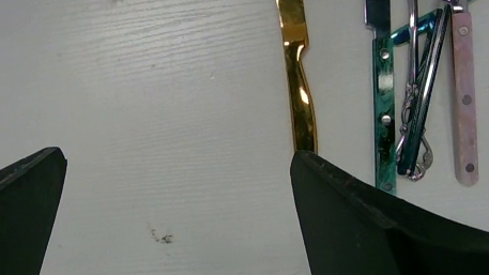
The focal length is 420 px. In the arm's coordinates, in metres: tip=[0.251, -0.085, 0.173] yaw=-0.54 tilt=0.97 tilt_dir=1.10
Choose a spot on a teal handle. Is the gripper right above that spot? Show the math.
Teal handle: at (383, 85)
Where the gripper would land: (209, 151)
Offset right in the image ≈ 0.122 m
Offset up in the image ≈ 0.046 m
Image right, in the arm's axes = (cos(yaw), sin(yaw)) = (cos(-0.54), sin(-0.54)) = (0.858, -0.514)
Image up, in the arm's axes = (-sin(yaw), cos(yaw)) = (0.514, 0.858)
Move = offset right × image right + offset up × image up = 0.122 × (0.858, -0.514) + 0.046 × (0.514, 0.858) = (0.128, -0.023) m
New position = tip + move = (0.251, -0.085) + (0.128, -0.023) = (0.379, -0.108) m
Length of the move = √(0.128² + (-0.023)²) = 0.130 m
Lined up (within 0.02 m)? 0.130 ≥ 0.02, so no
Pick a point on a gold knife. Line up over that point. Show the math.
Gold knife: at (294, 28)
Where the gripper would land: (209, 151)
Offset right in the image ≈ 0.062 m
Offset up in the image ≈ 0.089 m
Image right, in the arm's axes = (cos(yaw), sin(yaw)) = (cos(-0.54), sin(-0.54)) = (0.858, -0.514)
Image up, in the arm's axes = (-sin(yaw), cos(yaw)) = (0.514, 0.858)
Move = offset right × image right + offset up × image up = 0.062 × (0.858, -0.514) + 0.089 × (0.514, 0.858) = (0.099, 0.044) m
New position = tip + move = (0.251, -0.085) + (0.099, 0.044) = (0.350, -0.041) m
Length of the move = √(0.099² + 0.044²) = 0.108 m
Already lined up (within 0.02 m)? 0.108 ≥ 0.02, so no
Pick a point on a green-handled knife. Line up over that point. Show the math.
Green-handled knife: at (379, 40)
Where the gripper would land: (209, 151)
Offset right in the image ≈ 0.119 m
Offset up in the image ≈ 0.077 m
Image right, in the arm's axes = (cos(yaw), sin(yaw)) = (cos(-0.54), sin(-0.54)) = (0.858, -0.514)
Image up, in the arm's axes = (-sin(yaw), cos(yaw)) = (0.514, 0.858)
Move = offset right × image right + offset up × image up = 0.119 × (0.858, -0.514) + 0.077 × (0.514, 0.858) = (0.142, 0.005) m
New position = tip + move = (0.251, -0.085) + (0.142, 0.005) = (0.393, -0.080) m
Length of the move = √(0.142² + 0.005²) = 0.142 m
Already lined up (within 0.02 m)? 0.142 ≥ 0.02, so no
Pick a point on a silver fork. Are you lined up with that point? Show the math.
Silver fork: at (411, 9)
Where the gripper would land: (209, 151)
Offset right in the image ≈ 0.143 m
Offset up in the image ≈ 0.100 m
Image right, in the arm's axes = (cos(yaw), sin(yaw)) = (cos(-0.54), sin(-0.54)) = (0.858, -0.514)
Image up, in the arm's axes = (-sin(yaw), cos(yaw)) = (0.514, 0.858)
Move = offset right × image right + offset up × image up = 0.143 × (0.858, -0.514) + 0.100 × (0.514, 0.858) = (0.174, 0.012) m
New position = tip + move = (0.251, -0.085) + (0.174, 0.012) = (0.425, -0.073) m
Length of the move = √(0.174² + 0.012²) = 0.174 m
Lined up (within 0.02 m)? 0.174 ≥ 0.02, so no
